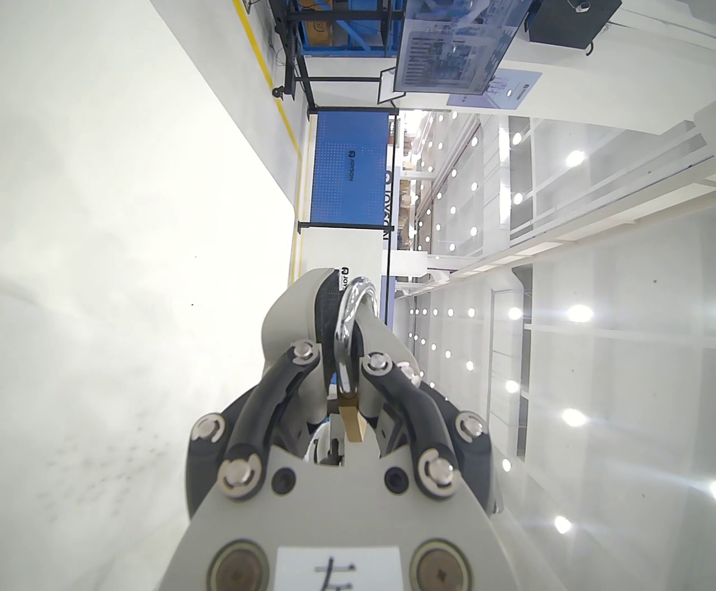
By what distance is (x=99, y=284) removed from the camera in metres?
0.198

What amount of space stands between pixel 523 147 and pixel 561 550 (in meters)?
9.155

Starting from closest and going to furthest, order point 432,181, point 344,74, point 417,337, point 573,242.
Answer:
point 344,74
point 573,242
point 432,181
point 417,337

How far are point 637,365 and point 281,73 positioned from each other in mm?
7112

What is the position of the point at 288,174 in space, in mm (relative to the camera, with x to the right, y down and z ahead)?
(-635, -1276, 2819)

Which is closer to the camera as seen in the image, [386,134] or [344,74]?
[344,74]

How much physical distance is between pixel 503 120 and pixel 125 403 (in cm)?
817.0

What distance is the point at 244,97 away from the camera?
1.726 m

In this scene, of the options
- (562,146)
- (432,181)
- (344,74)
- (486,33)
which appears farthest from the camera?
(432,181)

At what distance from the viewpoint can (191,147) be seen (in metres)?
0.286

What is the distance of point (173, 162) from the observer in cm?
26.3

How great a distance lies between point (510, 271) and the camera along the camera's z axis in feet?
22.763

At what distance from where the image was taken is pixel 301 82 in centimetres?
289.2

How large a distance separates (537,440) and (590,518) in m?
1.701

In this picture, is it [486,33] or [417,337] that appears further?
[417,337]

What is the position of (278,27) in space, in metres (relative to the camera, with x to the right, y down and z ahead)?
(-0.531, -2.047, 1.917)

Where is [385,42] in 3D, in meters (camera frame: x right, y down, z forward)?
(0.295, -1.983, 2.001)

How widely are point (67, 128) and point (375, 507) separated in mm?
269

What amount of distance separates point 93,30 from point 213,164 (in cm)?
17.5

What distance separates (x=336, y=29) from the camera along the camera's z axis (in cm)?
237.9

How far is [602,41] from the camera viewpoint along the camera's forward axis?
2446mm

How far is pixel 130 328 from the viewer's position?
0.232 m

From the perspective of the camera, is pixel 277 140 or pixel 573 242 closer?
pixel 277 140
